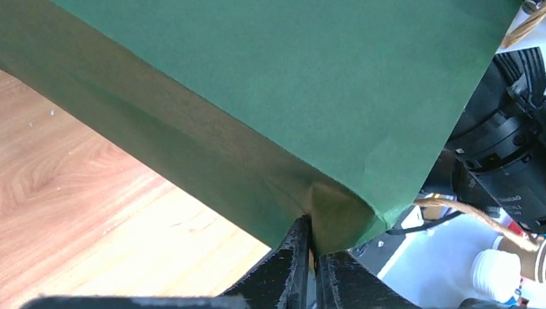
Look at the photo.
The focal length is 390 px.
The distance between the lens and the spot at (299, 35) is 4.4 inches.
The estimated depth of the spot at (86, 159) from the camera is 11.7 inches.
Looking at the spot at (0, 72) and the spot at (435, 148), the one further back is the spot at (0, 72).
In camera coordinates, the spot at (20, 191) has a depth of 10.8 inches.
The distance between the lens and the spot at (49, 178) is 11.2 inches.
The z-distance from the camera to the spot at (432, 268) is 23.9 inches.
